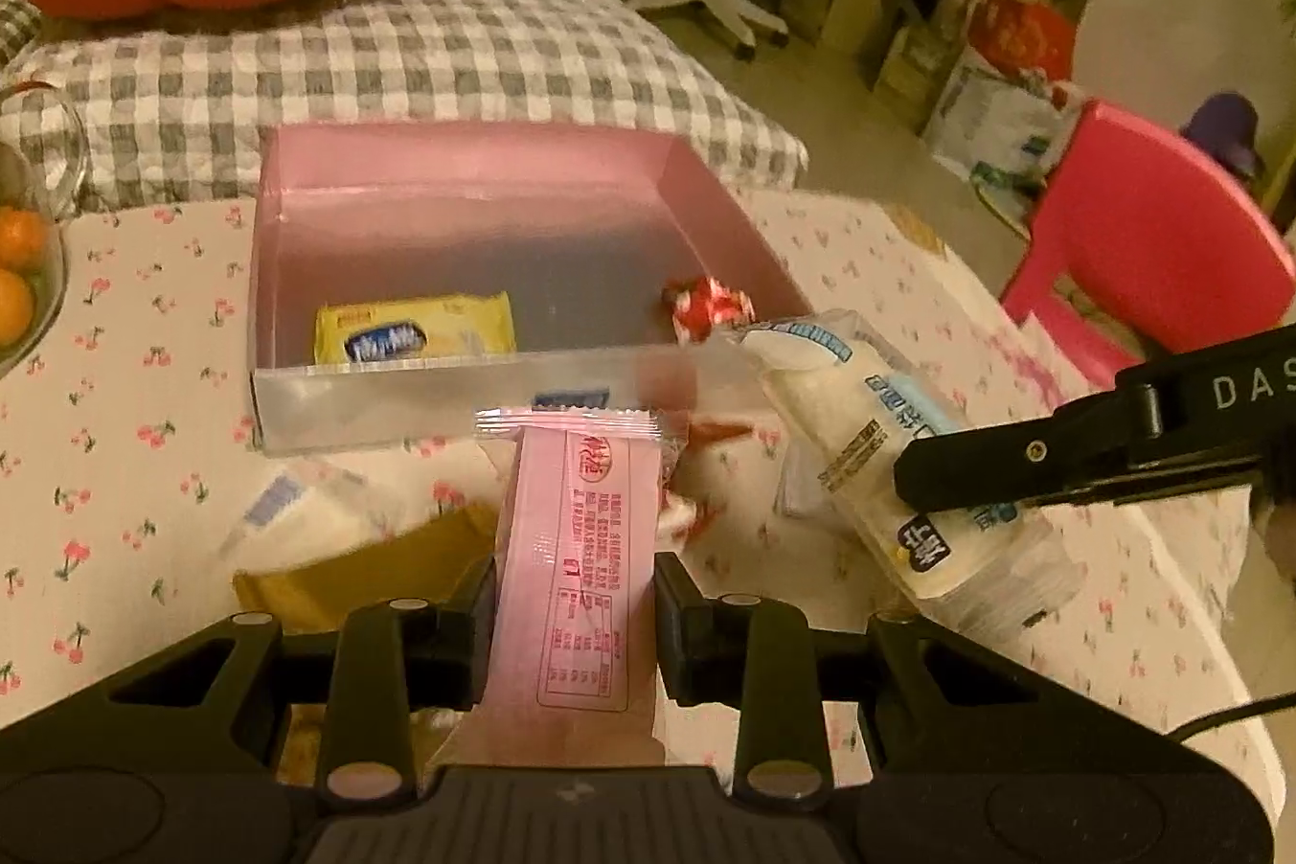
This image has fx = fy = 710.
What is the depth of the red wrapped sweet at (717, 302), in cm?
35.5
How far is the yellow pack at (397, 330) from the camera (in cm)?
31.2
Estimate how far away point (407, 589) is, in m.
0.225
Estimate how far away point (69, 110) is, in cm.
31.1
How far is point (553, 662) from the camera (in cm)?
12.7
